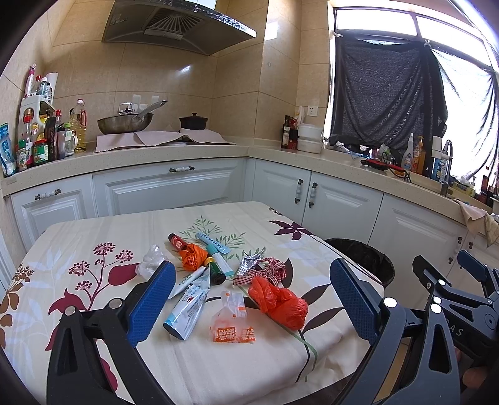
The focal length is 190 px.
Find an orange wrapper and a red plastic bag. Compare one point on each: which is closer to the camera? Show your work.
Orange wrapper: pixel (195, 256), depth ≈ 30.9 cm
Red plastic bag: pixel (288, 310), depth ≈ 21.5 cm
Compare the depths: 21.5 < 30.9
Closer: red plastic bag
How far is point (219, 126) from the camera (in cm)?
132.8
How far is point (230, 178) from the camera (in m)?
1.020
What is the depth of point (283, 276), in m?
0.315
